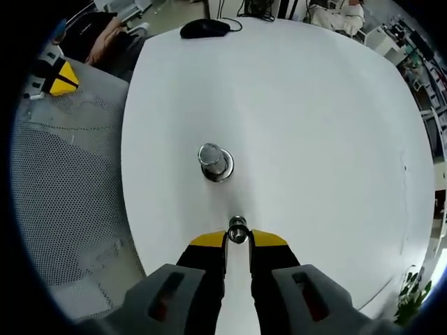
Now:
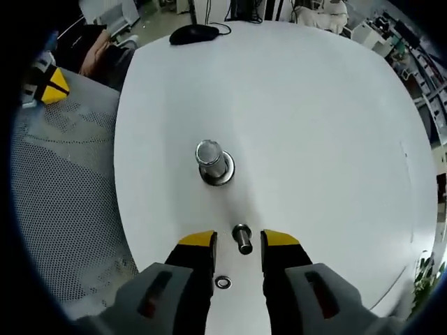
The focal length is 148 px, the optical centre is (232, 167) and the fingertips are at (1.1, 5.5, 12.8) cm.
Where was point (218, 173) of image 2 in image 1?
[219, 170]
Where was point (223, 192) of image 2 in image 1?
[222, 188]
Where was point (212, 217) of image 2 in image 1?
[211, 211]
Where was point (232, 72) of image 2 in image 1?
[240, 70]
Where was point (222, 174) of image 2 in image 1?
[222, 171]
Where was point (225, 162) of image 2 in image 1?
[225, 160]
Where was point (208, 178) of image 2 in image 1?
[209, 174]
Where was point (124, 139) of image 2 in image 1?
[132, 133]
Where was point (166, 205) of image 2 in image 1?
[169, 197]
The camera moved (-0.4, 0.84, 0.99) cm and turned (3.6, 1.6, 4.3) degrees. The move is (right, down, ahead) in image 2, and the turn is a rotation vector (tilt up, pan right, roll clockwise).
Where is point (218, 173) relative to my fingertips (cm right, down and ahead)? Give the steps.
Match in image 1: (219, 170)
Lens distortion: small
With the camera's turn undone = (219, 170) rotated by (-3.6, -1.6, -4.3) degrees = (215, 180)
Disparity in y = 180 − 173 = 7 px, too small to triangulate
Depth by eye ≈ 13.5 cm
Right of the camera = (x − centre x) × depth / focal length = (218 − 232) × 13.5 / 148 = -1.3 cm
Down from the camera = (y − centre y) × depth / focal length = (173 − 167) × 13.5 / 148 = 0.5 cm
Offset = (right, down, depth) − fingertips = (-1.3, 0.5, 13.5) − (1.1, 5.5, 12.8) = (-2.4, -5.0, 0.7) cm
Between the fingers? no
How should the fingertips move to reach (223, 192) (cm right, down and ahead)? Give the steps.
Match in image 1: (222, 188)
Lens distortion: small
With the camera's turn undone = (222, 188) rotated by (-3.6, -1.6, -4.3) degrees = (220, 198)
Disparity in y = 198 − 192 = 6 px, too small to triangulate
Depth by eye ≈ 15.9 cm
Right of the camera = (x − centre x) × depth / focal length = (223 − 232) × 15.9 / 148 = -1.0 cm
Down from the camera = (y − centre y) × depth / focal length = (192 − 167) × 15.9 / 148 = 2.7 cm
Offset = (right, down, depth) − fingertips = (-1.0, 2.7, 15.9) − (1.1, 5.5, 12.8) = (-2.1, -2.8, 3.1) cm
Between the fingers? no
